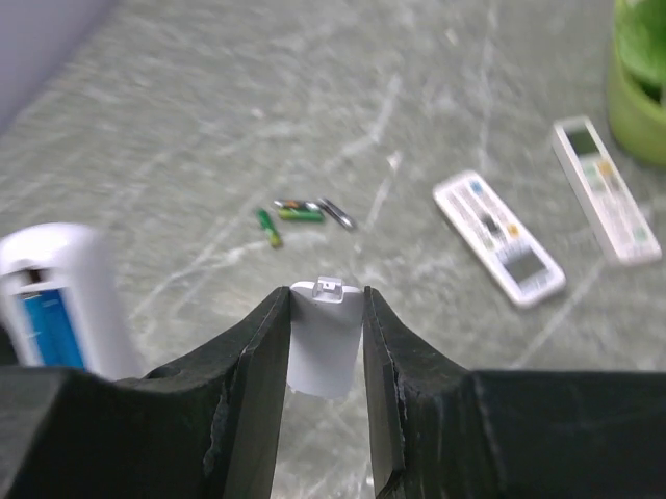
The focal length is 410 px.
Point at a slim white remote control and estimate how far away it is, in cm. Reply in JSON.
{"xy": [523, 269], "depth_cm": 33.8}
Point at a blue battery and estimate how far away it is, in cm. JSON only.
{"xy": [54, 337], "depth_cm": 16.7}
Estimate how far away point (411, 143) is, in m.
0.435
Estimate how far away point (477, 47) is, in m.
0.483
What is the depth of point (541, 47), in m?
0.469
